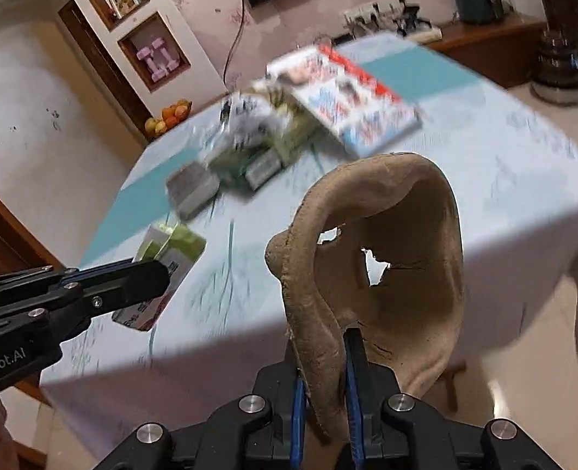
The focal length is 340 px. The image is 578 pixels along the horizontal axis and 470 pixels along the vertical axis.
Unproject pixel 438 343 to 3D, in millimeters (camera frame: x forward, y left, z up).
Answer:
(122, -61, -44)

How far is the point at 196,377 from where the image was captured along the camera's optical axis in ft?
0.90

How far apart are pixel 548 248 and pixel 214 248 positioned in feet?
0.89

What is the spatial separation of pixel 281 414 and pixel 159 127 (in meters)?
1.67

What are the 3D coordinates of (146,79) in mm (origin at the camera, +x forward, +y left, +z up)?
(1583, 800, 856)

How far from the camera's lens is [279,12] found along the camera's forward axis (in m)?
1.49

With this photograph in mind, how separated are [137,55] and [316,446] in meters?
1.95

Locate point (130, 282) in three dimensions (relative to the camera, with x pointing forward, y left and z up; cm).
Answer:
(14.4, 7.5, -2.1)

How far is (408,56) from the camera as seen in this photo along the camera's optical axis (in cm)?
41.8

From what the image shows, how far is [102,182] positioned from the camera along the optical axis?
8.244 ft

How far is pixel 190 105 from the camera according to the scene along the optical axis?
1.57 metres

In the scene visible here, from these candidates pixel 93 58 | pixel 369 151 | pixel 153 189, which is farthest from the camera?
pixel 93 58

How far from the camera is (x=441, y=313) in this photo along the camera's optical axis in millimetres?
126

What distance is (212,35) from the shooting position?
1556mm

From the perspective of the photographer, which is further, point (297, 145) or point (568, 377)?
point (568, 377)

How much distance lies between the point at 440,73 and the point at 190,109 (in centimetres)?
163.4

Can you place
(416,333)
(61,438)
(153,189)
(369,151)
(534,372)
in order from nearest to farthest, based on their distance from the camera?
(416,333)
(369,151)
(153,189)
(534,372)
(61,438)

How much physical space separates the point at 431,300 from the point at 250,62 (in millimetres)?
1847

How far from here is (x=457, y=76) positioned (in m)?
0.32

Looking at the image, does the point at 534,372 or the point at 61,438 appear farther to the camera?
the point at 61,438

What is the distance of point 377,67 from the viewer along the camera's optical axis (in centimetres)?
43.0

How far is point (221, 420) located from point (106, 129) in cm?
319.8

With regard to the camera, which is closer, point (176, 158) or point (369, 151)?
point (369, 151)
